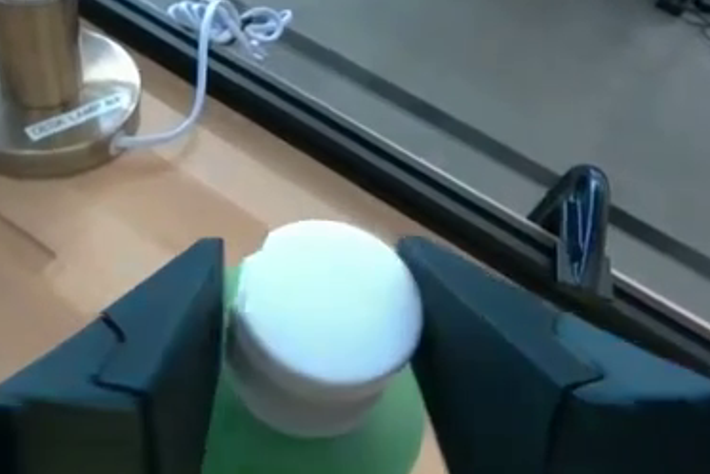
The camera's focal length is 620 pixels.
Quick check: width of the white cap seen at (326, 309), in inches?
1.0 inches
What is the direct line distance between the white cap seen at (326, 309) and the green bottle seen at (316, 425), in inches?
0.7 inches
